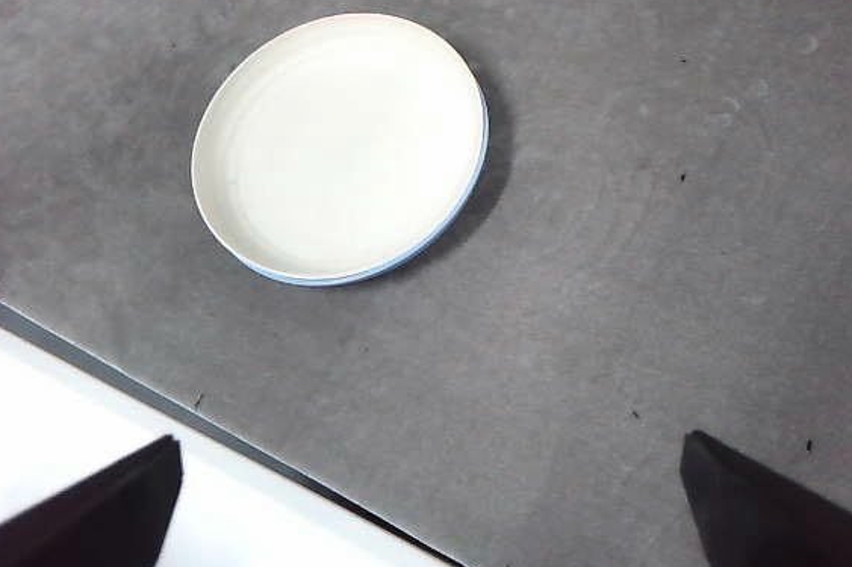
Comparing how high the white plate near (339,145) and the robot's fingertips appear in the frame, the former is higher.
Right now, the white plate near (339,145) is 15.1 in from the gripper tips.
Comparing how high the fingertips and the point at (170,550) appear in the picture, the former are higher.
